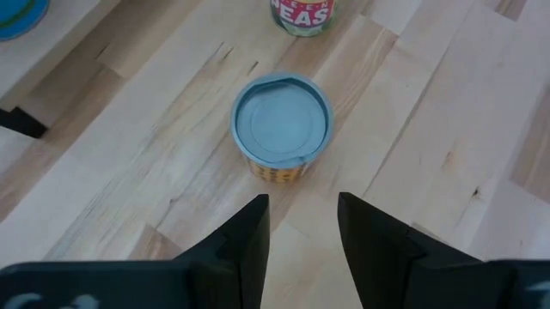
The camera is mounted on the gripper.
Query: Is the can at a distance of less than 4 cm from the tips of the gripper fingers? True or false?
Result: False
